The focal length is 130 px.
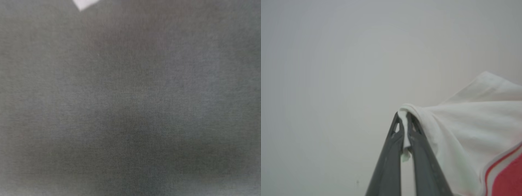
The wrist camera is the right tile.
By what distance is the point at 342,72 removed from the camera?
31.2 centimetres

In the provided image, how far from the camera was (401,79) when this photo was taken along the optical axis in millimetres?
308

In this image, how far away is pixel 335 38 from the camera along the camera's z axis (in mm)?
311

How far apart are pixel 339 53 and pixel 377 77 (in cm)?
10.2

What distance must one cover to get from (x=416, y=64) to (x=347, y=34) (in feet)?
0.56

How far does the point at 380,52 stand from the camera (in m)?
0.31

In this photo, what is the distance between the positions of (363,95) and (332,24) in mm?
179

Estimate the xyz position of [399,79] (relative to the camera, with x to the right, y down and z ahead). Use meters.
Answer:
(0.018, -0.043, 0.308)

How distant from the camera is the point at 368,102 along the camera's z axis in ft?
1.02

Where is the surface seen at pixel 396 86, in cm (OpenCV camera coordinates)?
(1.2, -2.6, 30.9)

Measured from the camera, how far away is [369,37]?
1.004 feet

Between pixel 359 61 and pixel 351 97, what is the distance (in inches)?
3.35

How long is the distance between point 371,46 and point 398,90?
0.12 metres

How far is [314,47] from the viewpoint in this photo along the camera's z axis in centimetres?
31.2

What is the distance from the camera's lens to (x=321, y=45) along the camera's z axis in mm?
312

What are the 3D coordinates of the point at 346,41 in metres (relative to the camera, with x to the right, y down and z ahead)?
(-0.102, -0.128, 0.308)

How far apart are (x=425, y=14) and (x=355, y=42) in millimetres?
174

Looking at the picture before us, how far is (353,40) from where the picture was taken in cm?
30.8
